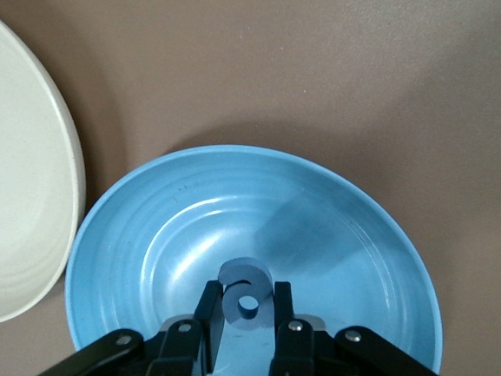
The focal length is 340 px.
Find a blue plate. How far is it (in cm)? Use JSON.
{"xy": [197, 208], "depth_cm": 18.8}
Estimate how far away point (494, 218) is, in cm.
16.6
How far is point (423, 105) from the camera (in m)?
0.160
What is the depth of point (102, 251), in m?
0.192
